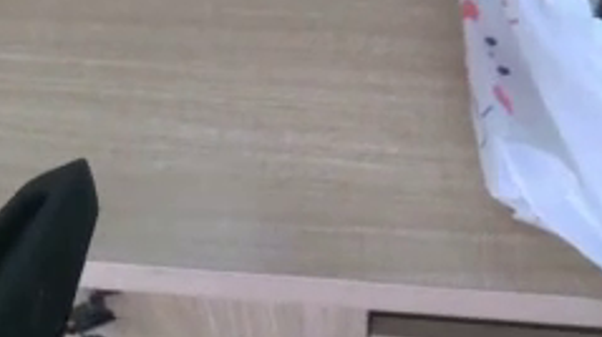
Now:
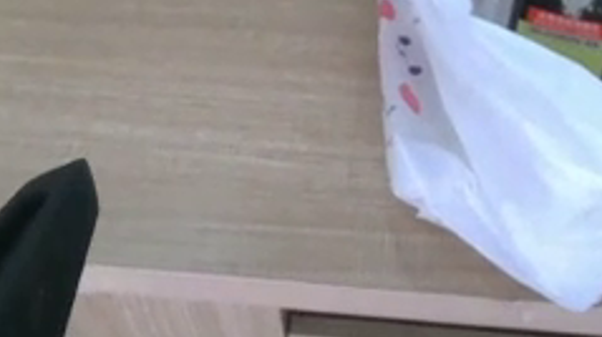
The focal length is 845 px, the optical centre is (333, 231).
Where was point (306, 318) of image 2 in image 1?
[390, 319]
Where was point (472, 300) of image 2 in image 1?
[571, 300]
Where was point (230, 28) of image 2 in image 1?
[309, 30]
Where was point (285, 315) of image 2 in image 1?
[370, 317]
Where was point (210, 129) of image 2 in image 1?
[297, 131]
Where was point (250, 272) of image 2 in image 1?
[349, 275]
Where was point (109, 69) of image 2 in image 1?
[191, 72]
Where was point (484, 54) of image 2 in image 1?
out of view
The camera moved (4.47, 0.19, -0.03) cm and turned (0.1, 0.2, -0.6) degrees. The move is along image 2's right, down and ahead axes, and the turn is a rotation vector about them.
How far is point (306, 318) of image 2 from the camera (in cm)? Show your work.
In image 1: (390, 319)
Lens distortion: small
With the camera's turn undone = (390, 319) rotated by (-0.1, -0.2, 0.6) degrees = (386, 321)
Parallax in x = 386 - 306 = 80 px
Pixels from centre = 386 - 333 = 53 px
Depth = (focal length * move right - pixels from centre * move ahead) / parallax = (845 * 4.47 - 53 * (-0.03)) / 80 = (3777.15 - (-1.59)) / 80 = 3778.74 / 80 = 47.2 cm
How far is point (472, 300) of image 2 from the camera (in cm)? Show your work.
In image 1: (571, 300)
Lens distortion: small
With the camera's turn undone = (571, 300) rotated by (-0.1, -0.2, 0.6) degrees = (567, 304)
Parallax in x = 567 - 472 = 95 px
Pixels from centre = 567 - 333 = 234 px
Depth = (focal length * move right - pixels from centre * move ahead) / parallax = (845 * 4.47 - 234 * (-0.03)) / 95 = (3777.15 - (-7.02)) / 95 = 3784.17 / 95 = 39.8 cm
